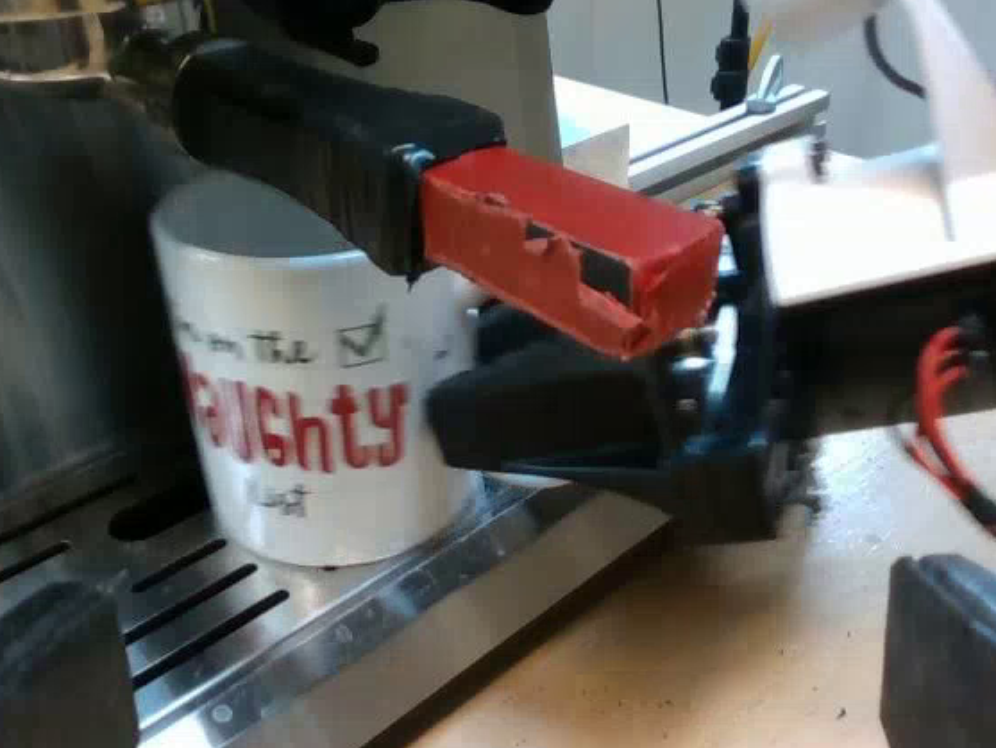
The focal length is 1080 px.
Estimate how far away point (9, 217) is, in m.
0.301
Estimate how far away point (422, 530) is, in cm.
31.0
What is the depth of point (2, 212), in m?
0.299
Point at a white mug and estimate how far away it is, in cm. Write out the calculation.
Location: (312, 353)
Opposite edges: (187, 389), (470, 328)
Size in pixels = sqrt((470 - 187)**2 + (389 - 328)**2) = 289 px
Actual size ~ 7.6 cm
Depth = focal length * actual size / size in pixels = 1080 * 7.6 / 289 = 28.4 cm
